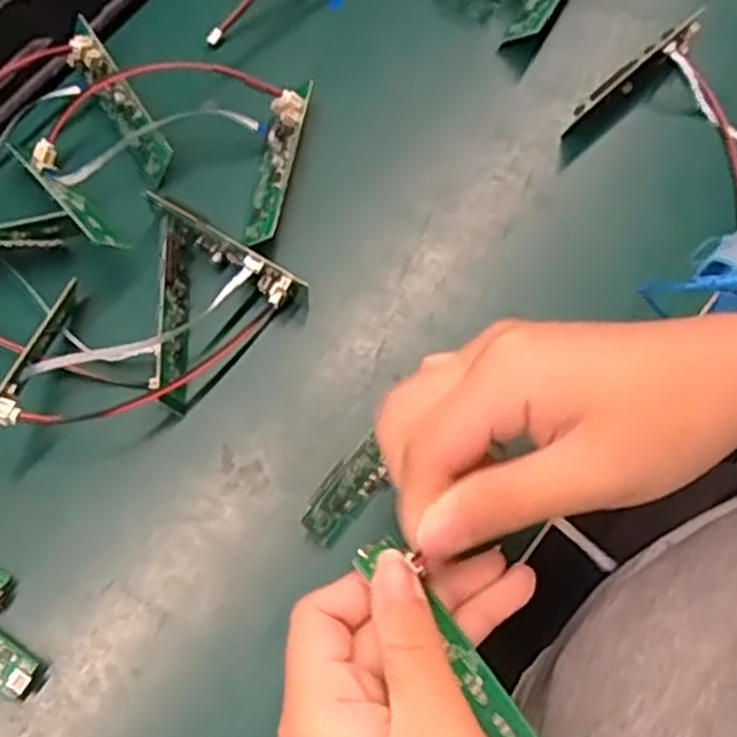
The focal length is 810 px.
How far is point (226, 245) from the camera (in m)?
0.34
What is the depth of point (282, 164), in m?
0.35
